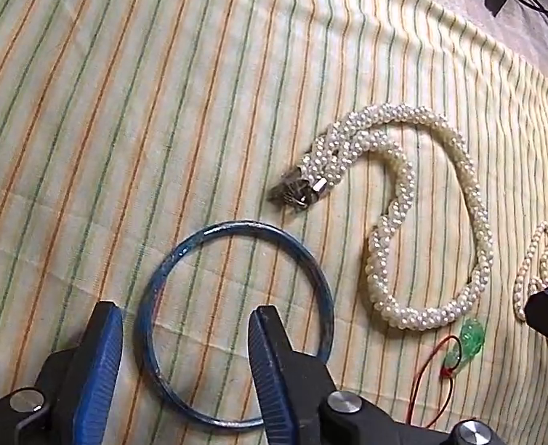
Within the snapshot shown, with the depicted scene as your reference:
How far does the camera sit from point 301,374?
0.093 metres

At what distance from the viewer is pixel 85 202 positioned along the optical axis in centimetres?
12.7

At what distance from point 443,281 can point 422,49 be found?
0.389ft

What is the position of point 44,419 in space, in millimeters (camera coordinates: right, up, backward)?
(-41, -38, -69)

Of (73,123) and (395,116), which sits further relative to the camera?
(395,116)

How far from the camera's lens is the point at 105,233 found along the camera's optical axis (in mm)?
129

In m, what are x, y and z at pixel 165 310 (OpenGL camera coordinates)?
(-0.033, -0.027, -0.133)

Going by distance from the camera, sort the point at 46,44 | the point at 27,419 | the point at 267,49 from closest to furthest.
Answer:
the point at 27,419 → the point at 46,44 → the point at 267,49

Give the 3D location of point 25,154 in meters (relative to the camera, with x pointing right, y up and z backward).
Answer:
(-0.075, 0.021, -0.120)

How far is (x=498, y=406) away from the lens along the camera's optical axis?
0.198 meters

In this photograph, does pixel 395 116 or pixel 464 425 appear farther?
pixel 395 116

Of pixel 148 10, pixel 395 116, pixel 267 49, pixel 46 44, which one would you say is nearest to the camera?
pixel 46 44

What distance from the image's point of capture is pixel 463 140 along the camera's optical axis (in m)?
0.212

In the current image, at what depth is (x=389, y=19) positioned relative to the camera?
21.2 cm

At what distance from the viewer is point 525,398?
0.211 meters

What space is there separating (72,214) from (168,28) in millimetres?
78

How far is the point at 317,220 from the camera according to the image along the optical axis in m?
0.167

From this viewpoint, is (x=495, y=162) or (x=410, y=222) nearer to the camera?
(x=410, y=222)

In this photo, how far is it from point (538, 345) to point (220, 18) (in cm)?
24.0

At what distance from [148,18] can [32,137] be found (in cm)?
6.4

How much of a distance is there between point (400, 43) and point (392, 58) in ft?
0.044

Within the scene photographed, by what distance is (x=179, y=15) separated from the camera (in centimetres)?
15.5

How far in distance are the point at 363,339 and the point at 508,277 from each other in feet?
0.346
